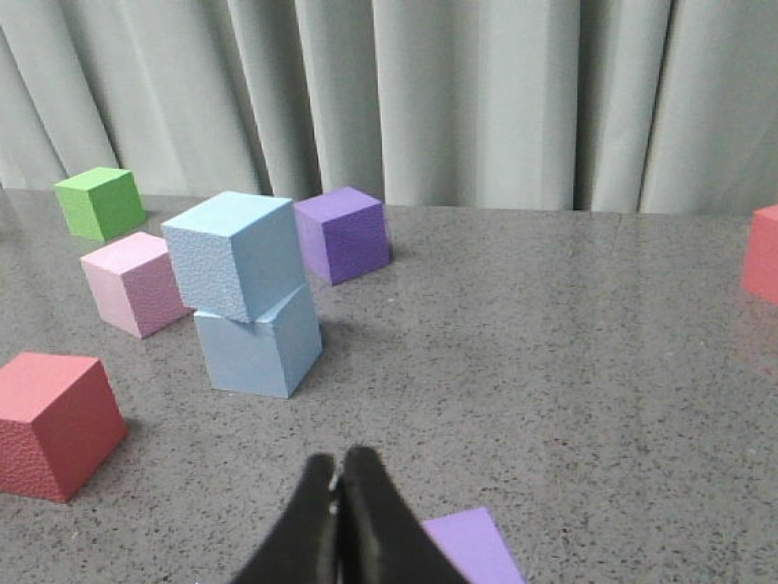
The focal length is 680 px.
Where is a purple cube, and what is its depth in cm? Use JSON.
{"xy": [342, 227], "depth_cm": 56.7}
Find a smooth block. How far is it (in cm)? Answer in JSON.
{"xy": [42, 422], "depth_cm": 37.4}
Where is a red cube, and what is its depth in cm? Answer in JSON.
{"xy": [764, 277], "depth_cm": 47.6}
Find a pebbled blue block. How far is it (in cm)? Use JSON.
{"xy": [266, 356], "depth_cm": 44.0}
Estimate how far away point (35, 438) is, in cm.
37.2
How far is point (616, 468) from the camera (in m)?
0.36
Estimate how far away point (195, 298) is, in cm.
44.3
